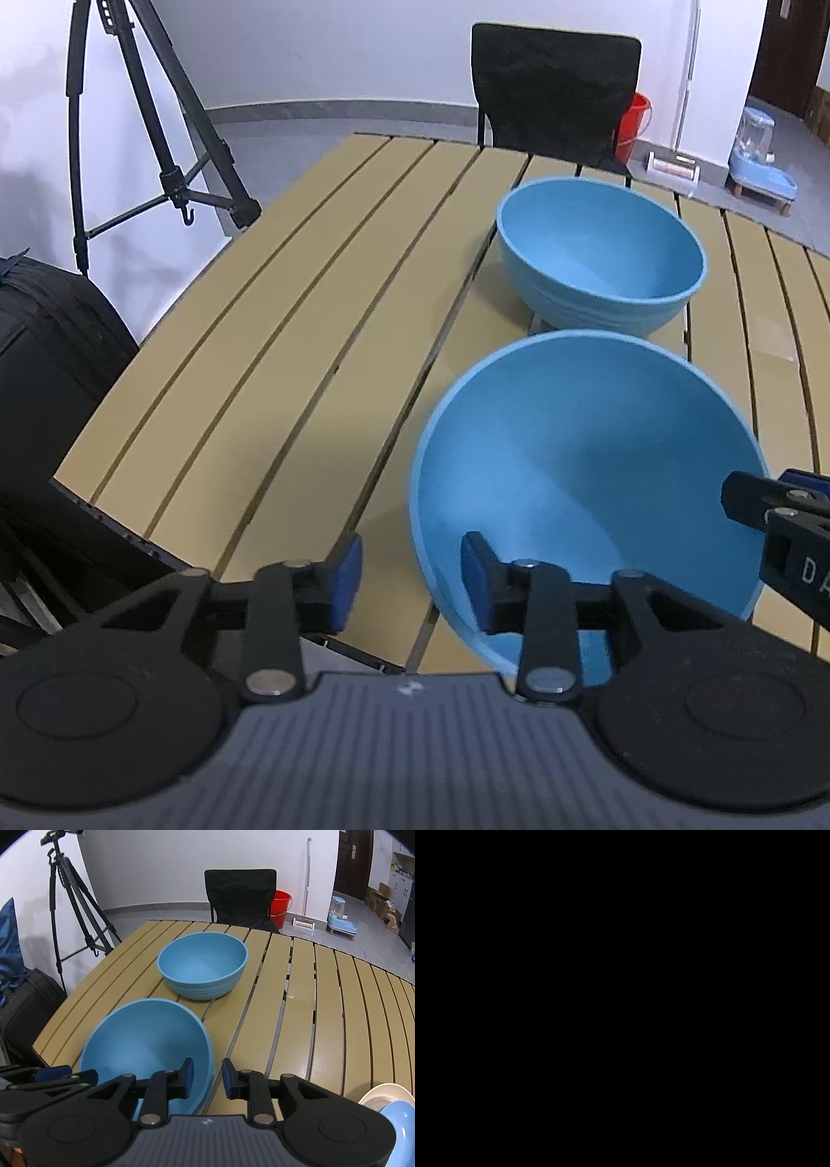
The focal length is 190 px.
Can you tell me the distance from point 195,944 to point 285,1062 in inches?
10.40

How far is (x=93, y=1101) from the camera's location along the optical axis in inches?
2.38

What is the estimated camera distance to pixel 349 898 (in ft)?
7.381

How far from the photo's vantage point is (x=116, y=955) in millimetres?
472

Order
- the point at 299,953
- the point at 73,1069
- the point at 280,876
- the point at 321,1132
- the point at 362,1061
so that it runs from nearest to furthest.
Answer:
the point at 321,1132 → the point at 362,1061 → the point at 73,1069 → the point at 299,953 → the point at 280,876

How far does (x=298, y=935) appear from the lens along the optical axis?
1362 mm

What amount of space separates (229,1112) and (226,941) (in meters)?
0.283

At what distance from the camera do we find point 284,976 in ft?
1.172

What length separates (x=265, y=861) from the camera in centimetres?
113.9

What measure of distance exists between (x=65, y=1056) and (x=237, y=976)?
1.109 ft

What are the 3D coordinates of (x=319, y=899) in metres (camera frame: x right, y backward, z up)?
(0.945, -1.209, 1.001)

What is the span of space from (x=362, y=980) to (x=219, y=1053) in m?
0.376

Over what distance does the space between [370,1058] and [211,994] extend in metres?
0.292

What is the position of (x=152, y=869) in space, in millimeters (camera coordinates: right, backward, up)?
(-587, -1511, 1559)

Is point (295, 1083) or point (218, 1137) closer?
point (218, 1137)

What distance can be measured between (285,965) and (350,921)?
7.244 feet

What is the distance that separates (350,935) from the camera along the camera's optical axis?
4.287ft

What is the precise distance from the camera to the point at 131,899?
1911mm

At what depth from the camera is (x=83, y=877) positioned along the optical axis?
652 mm

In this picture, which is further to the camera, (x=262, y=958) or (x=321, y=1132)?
(x=262, y=958)

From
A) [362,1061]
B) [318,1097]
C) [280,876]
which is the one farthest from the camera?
[280,876]

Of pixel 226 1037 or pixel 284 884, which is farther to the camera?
pixel 284 884

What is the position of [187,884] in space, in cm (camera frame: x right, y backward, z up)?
(-20.7, -157.5, 133.0)
